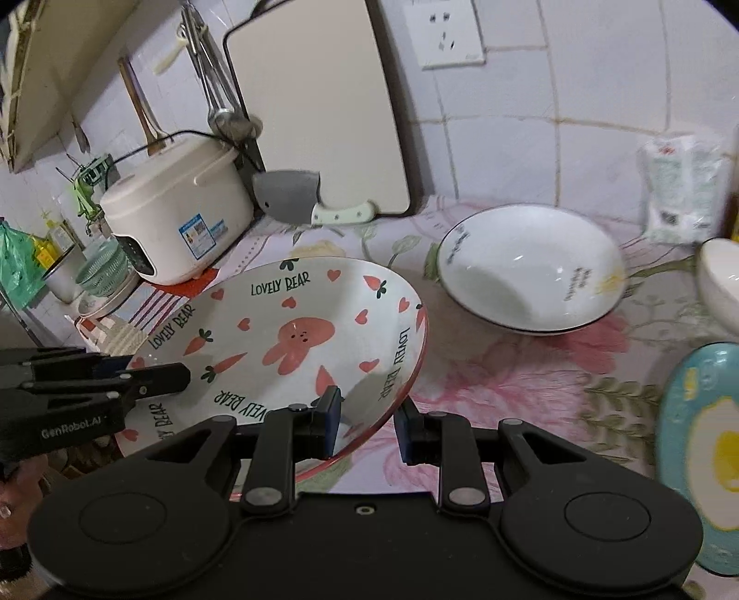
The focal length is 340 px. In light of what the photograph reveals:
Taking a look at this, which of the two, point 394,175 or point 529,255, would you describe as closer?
point 529,255

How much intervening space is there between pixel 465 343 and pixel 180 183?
46.9 cm

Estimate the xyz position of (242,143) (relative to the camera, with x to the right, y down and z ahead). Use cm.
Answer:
(-21.4, -31.1, 52.1)

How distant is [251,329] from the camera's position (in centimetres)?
22.7

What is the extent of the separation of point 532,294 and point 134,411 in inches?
13.40

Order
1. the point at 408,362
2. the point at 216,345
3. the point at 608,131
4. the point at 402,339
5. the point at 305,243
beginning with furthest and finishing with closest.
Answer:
the point at 305,243 → the point at 608,131 → the point at 216,345 → the point at 402,339 → the point at 408,362

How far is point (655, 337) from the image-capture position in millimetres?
236

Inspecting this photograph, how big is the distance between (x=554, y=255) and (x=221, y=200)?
0.51 meters

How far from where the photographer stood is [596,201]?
1.193ft

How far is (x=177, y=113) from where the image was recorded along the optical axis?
1.909 ft

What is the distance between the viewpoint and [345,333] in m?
0.20

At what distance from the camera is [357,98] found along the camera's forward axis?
0.39 metres

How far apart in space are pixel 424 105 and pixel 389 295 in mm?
344

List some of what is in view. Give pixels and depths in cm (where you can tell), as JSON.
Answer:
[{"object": "white black-rimmed plate", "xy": [531, 267], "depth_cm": 33.9}, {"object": "blue dish", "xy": [702, 457]}]

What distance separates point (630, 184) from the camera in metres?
0.32

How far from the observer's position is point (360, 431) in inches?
5.00

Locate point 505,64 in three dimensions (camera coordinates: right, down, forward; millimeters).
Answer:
(167, -303, 297)

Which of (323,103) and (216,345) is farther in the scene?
(323,103)
